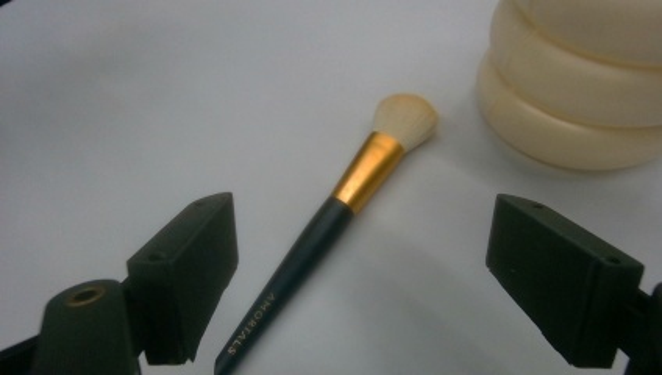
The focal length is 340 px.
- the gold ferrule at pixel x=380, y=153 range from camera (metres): 0.175
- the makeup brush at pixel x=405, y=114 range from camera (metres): 0.177
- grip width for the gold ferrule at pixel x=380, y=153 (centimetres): 1.9
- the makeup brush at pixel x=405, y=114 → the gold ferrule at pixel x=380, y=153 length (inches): 1.0
